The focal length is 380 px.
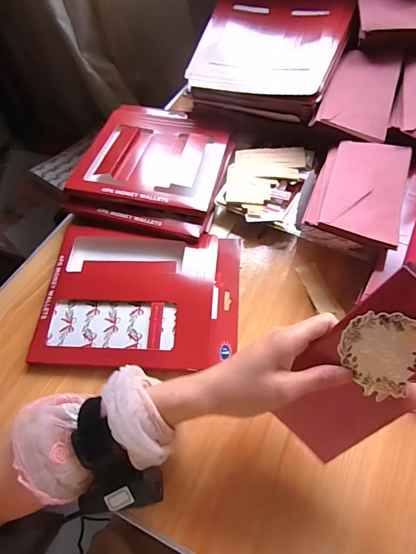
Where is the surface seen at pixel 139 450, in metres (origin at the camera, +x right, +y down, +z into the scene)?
(-0.055, 0.142, 0.294)

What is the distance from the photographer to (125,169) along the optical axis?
54.8cm

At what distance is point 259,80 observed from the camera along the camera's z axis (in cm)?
59.9

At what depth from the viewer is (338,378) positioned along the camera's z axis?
30.3 centimetres

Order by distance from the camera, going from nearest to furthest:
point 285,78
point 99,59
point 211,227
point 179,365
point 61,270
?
point 179,365 → point 61,270 → point 211,227 → point 285,78 → point 99,59

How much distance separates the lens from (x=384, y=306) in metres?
0.282

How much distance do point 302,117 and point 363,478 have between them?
1.600ft

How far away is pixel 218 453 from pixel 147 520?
0.289 feet

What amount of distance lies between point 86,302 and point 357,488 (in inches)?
13.94

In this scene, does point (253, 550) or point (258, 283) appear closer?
point (253, 550)

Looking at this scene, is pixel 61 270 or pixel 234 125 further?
pixel 234 125

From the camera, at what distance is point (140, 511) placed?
13.19 inches

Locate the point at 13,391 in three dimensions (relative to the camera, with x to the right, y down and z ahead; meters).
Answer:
(-0.216, 0.130, 0.413)

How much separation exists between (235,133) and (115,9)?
506 millimetres

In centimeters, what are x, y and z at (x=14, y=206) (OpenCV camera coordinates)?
(-56.0, -19.5, 112.9)

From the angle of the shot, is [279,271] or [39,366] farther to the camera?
[279,271]

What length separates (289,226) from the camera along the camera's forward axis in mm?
495

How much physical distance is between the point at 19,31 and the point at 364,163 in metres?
1.007

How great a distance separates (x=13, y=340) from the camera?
1.479 feet

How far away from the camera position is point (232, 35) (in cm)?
63.6

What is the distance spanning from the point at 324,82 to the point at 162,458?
53.9 centimetres

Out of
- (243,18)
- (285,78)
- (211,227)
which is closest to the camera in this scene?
(211,227)

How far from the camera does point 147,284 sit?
18.09 inches
